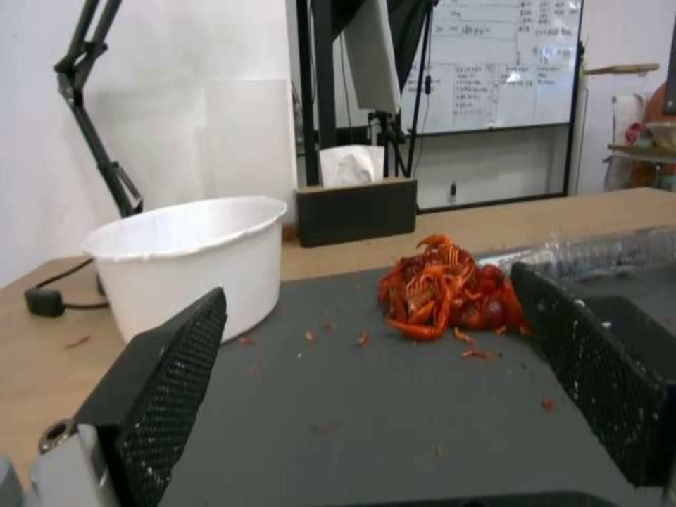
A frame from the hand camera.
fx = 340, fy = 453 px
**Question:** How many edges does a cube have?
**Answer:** Twelve edges

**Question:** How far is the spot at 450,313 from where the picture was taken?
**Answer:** about 35.8 cm

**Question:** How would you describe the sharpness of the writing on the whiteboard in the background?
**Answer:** The writing is blurry and too indistinct to read clearly.

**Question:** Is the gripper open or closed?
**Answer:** The gripper is open, with its two fingers spread well apart.

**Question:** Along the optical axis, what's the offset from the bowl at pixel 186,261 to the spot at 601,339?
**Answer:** about -23.3 cm

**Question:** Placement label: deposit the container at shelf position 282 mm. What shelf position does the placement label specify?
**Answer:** 282 mm

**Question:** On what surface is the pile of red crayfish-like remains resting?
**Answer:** The pile is resting on the dark grey mat.

